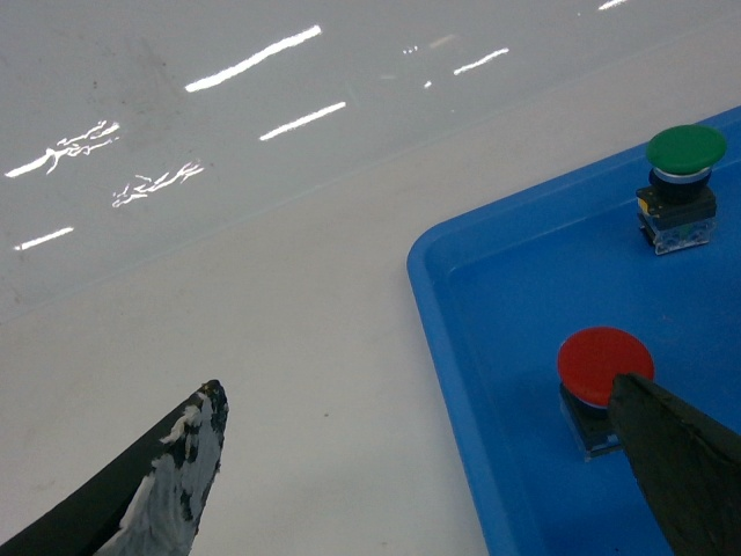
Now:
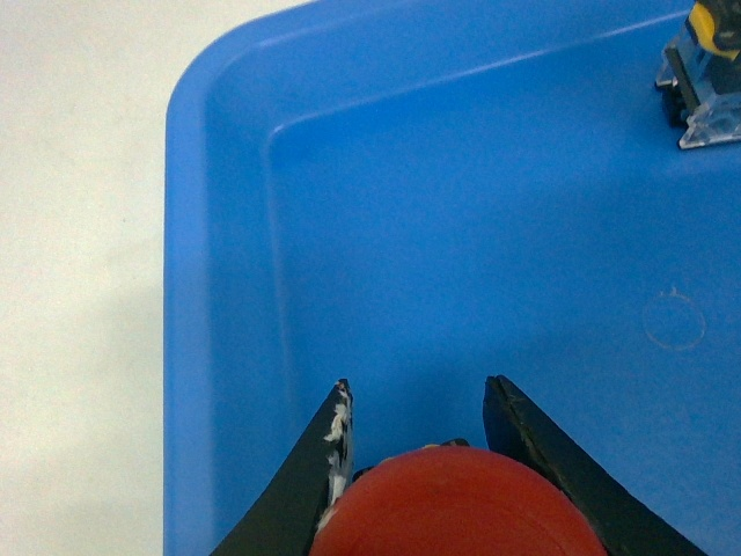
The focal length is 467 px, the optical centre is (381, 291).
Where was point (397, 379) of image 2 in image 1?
[537, 372]
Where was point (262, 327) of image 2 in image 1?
[466, 356]
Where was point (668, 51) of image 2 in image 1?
[638, 214]
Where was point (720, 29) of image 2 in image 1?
[649, 207]
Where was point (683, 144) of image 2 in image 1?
[657, 253]
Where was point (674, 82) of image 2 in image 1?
[644, 227]
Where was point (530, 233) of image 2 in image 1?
[589, 301]
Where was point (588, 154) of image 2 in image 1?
[611, 263]
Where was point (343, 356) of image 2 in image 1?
[507, 366]
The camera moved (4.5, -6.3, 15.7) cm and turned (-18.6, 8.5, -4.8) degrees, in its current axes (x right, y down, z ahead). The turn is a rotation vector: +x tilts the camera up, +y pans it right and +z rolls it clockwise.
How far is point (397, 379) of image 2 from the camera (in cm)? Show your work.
Match in image 1: (537, 372)
Lens distortion: small
With the camera's turn undone = (537, 372) rotated by (18.6, -8.5, 4.8) degrees = (461, 228)
Shift in y = 228 - 379 = -151 px
Pixels from centre = 228 - 291 = -63 px
Depth = (focal length * move down - pixels from centre * move ahead) / shift = (467 * (-6.3) - (-63) * 15.7) / (-151) = (-2942.1 - (-989.1)) / (-151) = -1953 / (-151) = 12.9 cm
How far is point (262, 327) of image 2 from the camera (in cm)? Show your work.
Match in image 1: (466, 356)
Lens distortion: small
With the camera's turn undone = (466, 356) rotated by (18.6, -8.5, 4.8) degrees = (396, 207)
Shift in x = 396 - 262 = 134 px
Pixels from centre = 396 - 381 = 15 px
Depth = (focal length * move right - pixels from centre * move ahead) / shift = (467 * 4.5 - 15 * 15.7) / 134 = (2101.5 - 235.5) / 134 = 1866 / 134 = 13.9 cm
